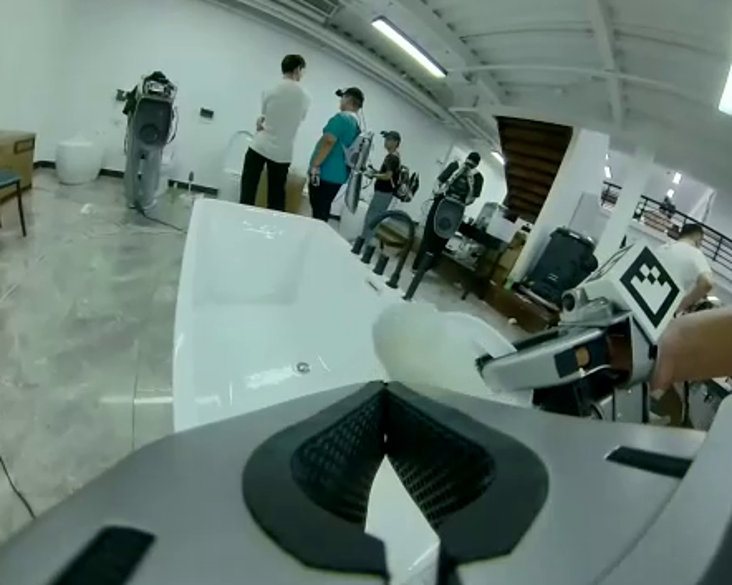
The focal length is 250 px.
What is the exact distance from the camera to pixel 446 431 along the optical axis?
7.3 centimetres

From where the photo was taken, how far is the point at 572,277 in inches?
95.08

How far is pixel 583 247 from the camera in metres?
2.30

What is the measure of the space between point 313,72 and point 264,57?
0.70 meters

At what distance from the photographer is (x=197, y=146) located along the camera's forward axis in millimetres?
2505

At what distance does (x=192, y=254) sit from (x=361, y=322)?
25.94 inches

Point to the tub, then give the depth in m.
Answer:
(247, 285), 1.257 m

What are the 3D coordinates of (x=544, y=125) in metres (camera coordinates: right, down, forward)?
(2.588, -2.397, 2.628)

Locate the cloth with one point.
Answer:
[434,343]

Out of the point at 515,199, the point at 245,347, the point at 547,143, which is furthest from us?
the point at 515,199

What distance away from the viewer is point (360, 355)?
101.4 centimetres

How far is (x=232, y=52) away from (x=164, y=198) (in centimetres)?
197.4

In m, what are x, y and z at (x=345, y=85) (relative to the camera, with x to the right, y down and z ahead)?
(-0.348, -2.988, 2.907)

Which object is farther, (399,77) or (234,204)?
(399,77)

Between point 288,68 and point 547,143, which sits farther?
point 547,143

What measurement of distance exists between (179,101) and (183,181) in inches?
39.02

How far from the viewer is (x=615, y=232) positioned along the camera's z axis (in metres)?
1.87

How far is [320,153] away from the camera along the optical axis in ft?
6.94

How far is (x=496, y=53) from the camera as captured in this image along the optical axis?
187.0cm
